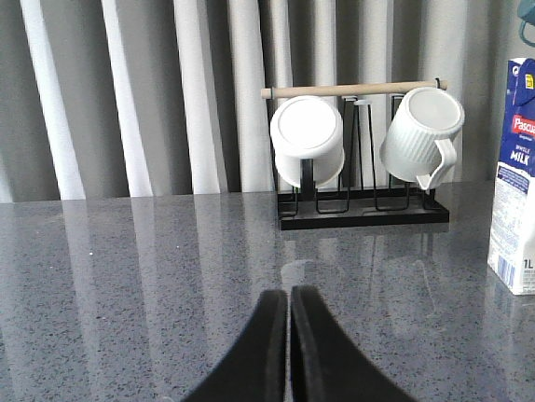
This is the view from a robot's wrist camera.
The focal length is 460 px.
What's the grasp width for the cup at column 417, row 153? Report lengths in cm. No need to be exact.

Around 8 centimetres across.

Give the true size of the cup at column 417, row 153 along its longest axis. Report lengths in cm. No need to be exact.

12 centimetres or so.

